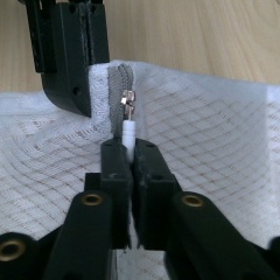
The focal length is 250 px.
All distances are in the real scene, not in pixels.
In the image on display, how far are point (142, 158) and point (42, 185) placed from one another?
0.083 metres

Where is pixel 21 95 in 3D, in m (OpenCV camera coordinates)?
(-0.078, -0.030, 0.158)

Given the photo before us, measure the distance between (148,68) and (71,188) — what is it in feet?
0.328

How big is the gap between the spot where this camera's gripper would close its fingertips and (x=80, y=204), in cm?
5.0

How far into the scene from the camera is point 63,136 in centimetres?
15.4

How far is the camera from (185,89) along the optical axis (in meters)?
0.187

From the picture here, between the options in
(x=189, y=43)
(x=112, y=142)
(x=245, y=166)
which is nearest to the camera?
(x=112, y=142)

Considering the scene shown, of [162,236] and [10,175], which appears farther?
[10,175]

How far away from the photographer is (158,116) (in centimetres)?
17.4

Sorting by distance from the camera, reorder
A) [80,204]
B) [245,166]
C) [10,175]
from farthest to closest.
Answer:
[245,166], [10,175], [80,204]

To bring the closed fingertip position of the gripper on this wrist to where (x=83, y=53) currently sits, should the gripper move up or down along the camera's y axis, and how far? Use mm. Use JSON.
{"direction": "up", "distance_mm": 40}

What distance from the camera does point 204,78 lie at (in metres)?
0.194

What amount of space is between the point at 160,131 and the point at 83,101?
77 mm

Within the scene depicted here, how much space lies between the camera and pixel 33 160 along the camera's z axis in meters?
0.144

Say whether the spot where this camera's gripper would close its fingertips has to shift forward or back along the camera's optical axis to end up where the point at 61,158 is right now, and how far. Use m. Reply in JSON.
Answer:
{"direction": "forward", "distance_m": 0.036}

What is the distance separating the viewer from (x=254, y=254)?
0.172 feet

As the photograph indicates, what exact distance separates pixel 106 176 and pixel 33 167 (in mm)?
88

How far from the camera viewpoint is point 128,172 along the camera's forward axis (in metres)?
0.077

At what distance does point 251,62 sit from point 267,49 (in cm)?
2.1

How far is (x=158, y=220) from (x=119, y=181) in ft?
0.051

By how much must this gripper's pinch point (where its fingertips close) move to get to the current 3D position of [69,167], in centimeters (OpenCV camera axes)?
(-3.4, 1.0, 3.5)

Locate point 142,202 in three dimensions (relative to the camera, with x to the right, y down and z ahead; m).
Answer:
(0.001, 0.018, 0.073)

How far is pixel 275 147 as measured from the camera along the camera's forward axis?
7.16 inches

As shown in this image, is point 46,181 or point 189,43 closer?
point 46,181

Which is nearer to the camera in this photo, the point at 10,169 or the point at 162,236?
the point at 162,236

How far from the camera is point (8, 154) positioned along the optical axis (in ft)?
0.466

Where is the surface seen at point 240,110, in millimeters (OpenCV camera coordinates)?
(69, -21, 189)
